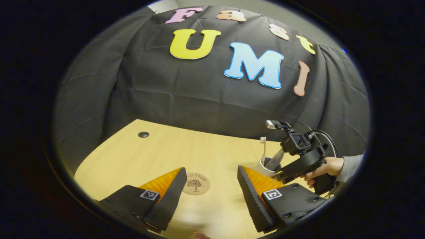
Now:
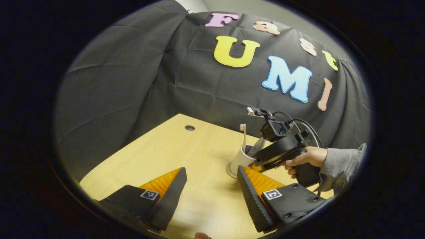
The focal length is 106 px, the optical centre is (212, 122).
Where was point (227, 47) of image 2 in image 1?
[184, 40]
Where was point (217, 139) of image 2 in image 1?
[173, 144]
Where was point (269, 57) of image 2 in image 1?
[232, 44]
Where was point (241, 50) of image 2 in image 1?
[199, 41]
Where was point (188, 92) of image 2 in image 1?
[145, 93]
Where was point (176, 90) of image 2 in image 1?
[134, 94]
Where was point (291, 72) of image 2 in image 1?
[257, 57]
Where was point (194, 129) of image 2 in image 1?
[148, 136]
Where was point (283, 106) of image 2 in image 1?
[251, 95]
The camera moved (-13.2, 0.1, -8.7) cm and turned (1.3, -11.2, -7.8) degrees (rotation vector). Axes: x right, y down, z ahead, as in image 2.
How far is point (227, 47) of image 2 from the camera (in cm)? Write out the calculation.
In image 1: (184, 40)
Lens distortion: too large to triangulate
Depth ~ 66.4 cm
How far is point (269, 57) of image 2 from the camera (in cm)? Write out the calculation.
In image 1: (232, 44)
Lens distortion: too large to triangulate
Depth ~ 60.7 cm
